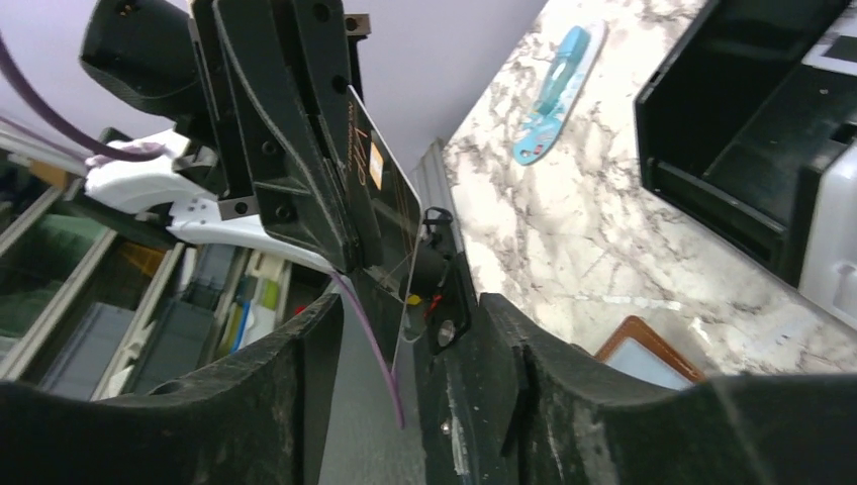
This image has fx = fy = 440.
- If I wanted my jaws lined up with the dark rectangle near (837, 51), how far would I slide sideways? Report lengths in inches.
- 9.4in right
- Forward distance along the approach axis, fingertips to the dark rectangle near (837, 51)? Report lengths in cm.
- ~15.7cm
